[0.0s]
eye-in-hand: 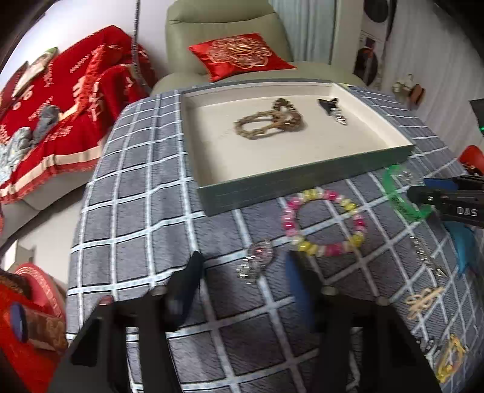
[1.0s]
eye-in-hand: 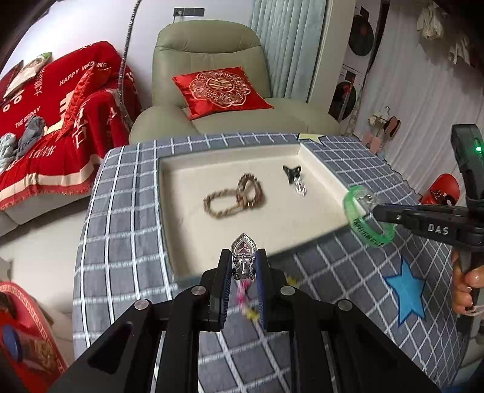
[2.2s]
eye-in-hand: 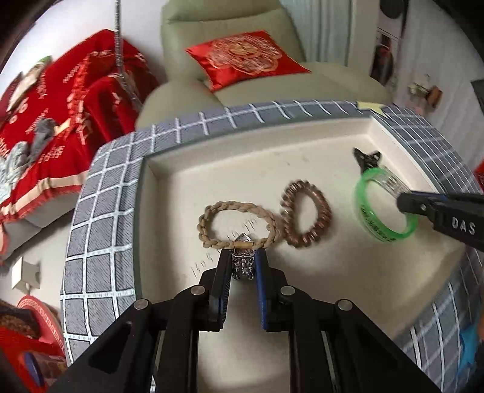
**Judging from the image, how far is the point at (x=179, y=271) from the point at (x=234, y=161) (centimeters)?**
12.0

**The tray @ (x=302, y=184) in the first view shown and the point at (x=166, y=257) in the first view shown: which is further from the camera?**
tray @ (x=302, y=184) in the first view shown

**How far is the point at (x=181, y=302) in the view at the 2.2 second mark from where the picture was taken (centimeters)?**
6.6

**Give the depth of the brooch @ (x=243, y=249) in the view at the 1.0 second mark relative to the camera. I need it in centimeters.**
12.9

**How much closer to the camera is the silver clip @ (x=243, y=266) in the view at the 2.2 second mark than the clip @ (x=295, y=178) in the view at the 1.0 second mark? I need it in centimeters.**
19.1

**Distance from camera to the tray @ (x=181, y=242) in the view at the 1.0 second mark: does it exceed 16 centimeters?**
Yes

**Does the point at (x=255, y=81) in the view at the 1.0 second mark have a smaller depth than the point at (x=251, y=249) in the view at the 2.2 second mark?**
No

